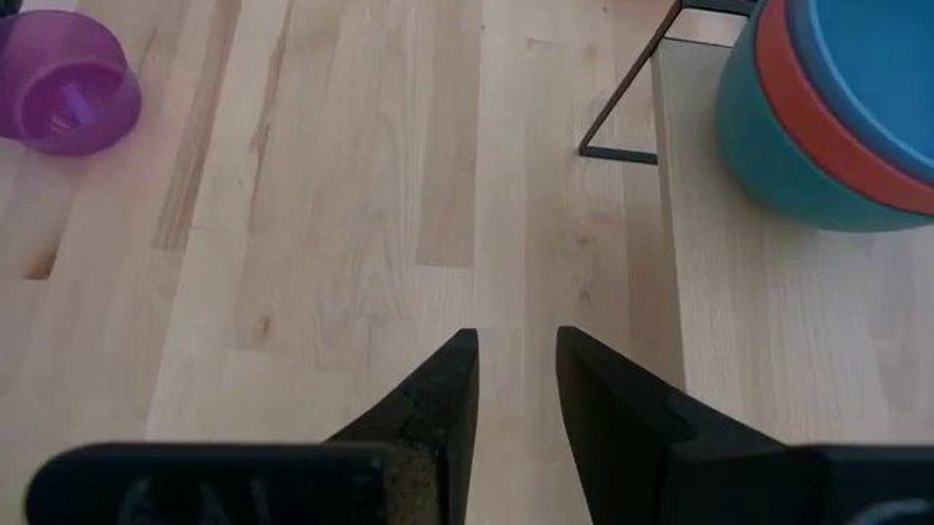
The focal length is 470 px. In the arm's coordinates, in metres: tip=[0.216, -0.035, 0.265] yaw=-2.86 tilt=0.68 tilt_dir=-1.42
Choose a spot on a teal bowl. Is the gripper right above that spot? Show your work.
Teal bowl: pixel (759, 139)
Where the gripper would land: (445, 400)
Gap right in the image ~ 0.138 m
Gap up in the image ~ 0.115 m
Image right, in the arm's axes = (cos(yaw), sin(yaw)) = (cos(-2.86), sin(-2.86)) = (-0.961, -0.278)
Image up, in the arm's axes = (-sin(yaw), cos(yaw)) = (0.278, -0.961)
Move = gap right * image right + gap up * image up = 0.138 * (-0.961, -0.278) + 0.115 * (0.278, -0.961) = (-0.101, -0.149) m
New position = tip + move = (0.216, -0.035) + (-0.101, -0.149) = (0.115, -0.184) m
Length of the move = sqrt((-0.101)**2 + (-0.149)**2) = 0.180 m
Lined up (within 0.02 m)? 0.180 >= 0.02, so no
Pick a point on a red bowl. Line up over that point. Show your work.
Red bowl: pixel (817, 120)
Where the gripper would land: (445, 400)
Gap right in the image ~ 0.140 m
Gap up in the image ~ 0.104 m
Image right, in the arm's axes = (cos(yaw), sin(yaw)) = (cos(-2.86), sin(-2.86)) = (-0.961, -0.278)
Image up, in the arm's axes = (-sin(yaw), cos(yaw)) = (0.278, -0.961)
Move = gap right * image right + gap up * image up = 0.140 * (-0.961, -0.278) + 0.104 * (0.278, -0.961) = (-0.106, -0.139) m
New position = tip + move = (0.216, -0.035) + (-0.106, -0.139) = (0.110, -0.174) m
Length of the move = sqrt((-0.106)**2 + (-0.139)**2) = 0.175 m
Lined up to begin with (within 0.02 m)? 0.175 >= 0.02, so no
